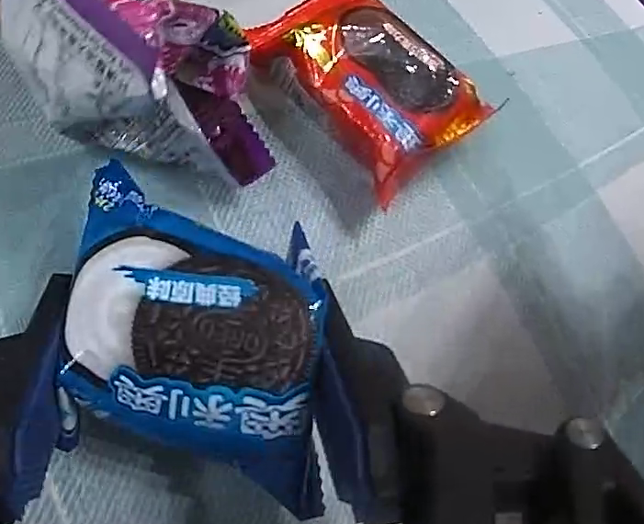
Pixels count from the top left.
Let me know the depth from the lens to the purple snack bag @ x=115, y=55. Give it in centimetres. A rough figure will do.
9 cm
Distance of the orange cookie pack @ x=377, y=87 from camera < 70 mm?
no
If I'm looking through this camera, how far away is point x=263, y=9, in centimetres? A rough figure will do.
19 cm
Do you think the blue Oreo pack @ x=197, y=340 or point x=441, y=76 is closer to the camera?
the blue Oreo pack @ x=197, y=340
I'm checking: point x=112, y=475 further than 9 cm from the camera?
yes
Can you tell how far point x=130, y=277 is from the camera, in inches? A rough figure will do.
4 in
